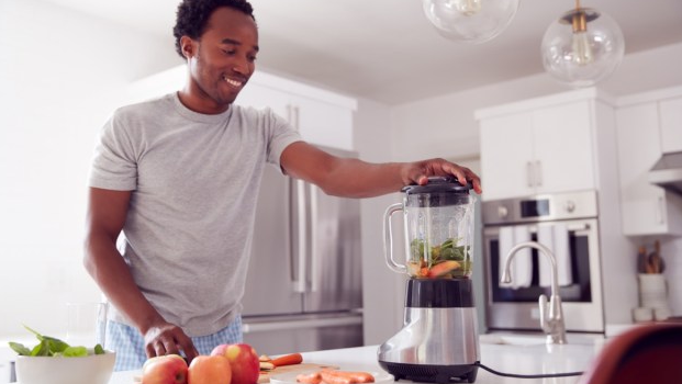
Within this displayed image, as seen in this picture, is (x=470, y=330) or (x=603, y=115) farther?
(x=603, y=115)

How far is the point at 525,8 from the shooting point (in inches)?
133

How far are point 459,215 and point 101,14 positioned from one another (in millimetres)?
2695

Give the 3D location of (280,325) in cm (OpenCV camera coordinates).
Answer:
(-28, 61, 314)

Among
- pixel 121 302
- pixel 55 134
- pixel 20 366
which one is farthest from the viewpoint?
pixel 55 134

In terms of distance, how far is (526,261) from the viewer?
3.68 metres

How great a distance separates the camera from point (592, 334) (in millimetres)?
3535

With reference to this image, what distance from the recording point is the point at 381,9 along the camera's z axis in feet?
11.1

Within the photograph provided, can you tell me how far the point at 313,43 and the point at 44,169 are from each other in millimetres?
1574

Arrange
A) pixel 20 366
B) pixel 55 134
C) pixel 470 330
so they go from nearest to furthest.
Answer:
pixel 20 366, pixel 470 330, pixel 55 134

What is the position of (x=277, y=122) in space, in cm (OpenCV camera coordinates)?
(-17, -18, 182)

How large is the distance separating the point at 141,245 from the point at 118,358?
0.87ft

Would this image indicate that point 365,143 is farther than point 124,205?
Yes

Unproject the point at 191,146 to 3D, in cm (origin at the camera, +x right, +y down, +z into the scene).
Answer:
(-37, -11, 168)

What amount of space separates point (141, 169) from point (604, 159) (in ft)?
9.19

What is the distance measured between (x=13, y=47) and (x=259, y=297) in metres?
1.58

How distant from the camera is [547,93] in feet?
14.5

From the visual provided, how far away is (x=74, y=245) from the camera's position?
322cm

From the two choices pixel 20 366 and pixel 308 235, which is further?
pixel 308 235

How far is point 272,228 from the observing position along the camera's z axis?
3254 mm

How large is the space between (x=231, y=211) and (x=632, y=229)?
280 centimetres

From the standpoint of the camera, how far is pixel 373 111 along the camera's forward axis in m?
5.10

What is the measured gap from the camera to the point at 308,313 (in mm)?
3356
